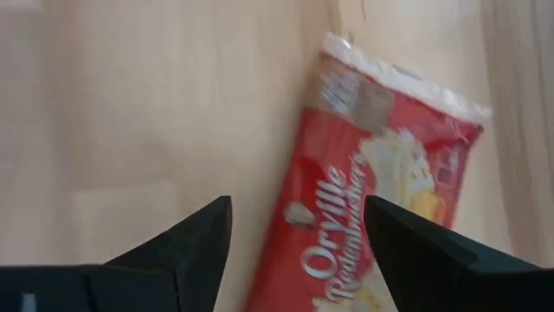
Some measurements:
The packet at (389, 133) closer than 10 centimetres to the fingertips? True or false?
True

